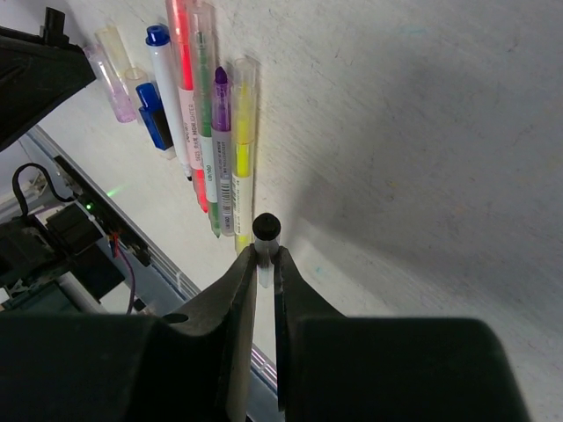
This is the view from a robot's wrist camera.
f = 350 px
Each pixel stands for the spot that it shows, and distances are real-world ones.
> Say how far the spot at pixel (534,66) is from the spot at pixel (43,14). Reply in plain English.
Around 27.2 centimetres.
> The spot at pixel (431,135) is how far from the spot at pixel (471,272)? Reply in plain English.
Looks like 4.9 centimetres.
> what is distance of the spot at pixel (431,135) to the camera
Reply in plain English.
It's 9.2 centimetres away.
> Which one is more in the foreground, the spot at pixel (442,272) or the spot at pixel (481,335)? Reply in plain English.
the spot at pixel (481,335)
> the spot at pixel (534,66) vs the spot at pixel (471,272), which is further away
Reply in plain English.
It's the spot at pixel (471,272).
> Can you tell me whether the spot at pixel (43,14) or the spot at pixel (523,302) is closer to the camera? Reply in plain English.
The spot at pixel (523,302) is closest.
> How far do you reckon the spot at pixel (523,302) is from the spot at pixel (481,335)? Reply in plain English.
Best guess: 9.2 centimetres.
